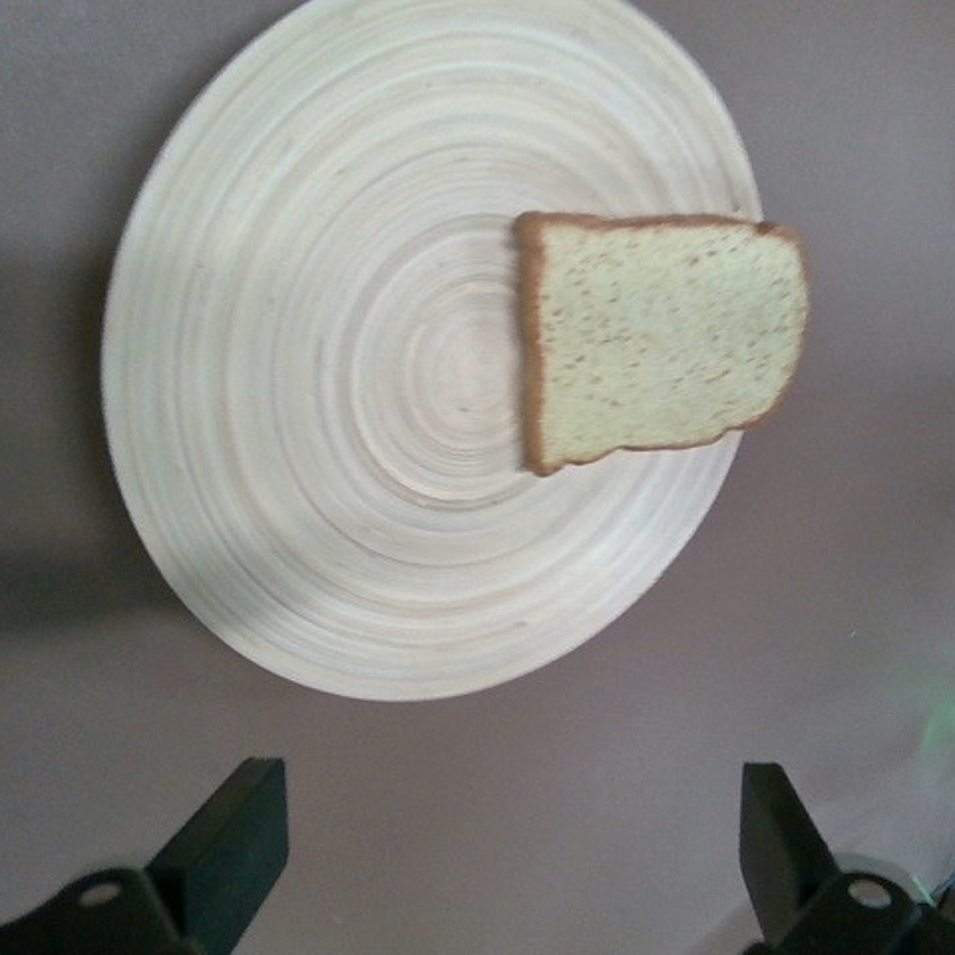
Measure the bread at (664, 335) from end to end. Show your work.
Real size ≈ 10.9 cm
Edge pixels: (659, 218), (669, 448)
Size in the image = √((669 − 659)² + (448 − 218)²) = 230 px
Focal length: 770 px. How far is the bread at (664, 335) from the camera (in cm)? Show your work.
Depth = focal length × real size / size in the image = 770 × 10.9 / 230 = 36.5 cm
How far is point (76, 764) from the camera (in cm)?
29.5
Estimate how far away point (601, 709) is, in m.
0.479
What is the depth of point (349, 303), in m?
0.295
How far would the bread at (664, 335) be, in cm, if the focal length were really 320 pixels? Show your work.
Depth = focal length × real size / size in the image = 320 × 10.9 / 230 = 15.2 cm
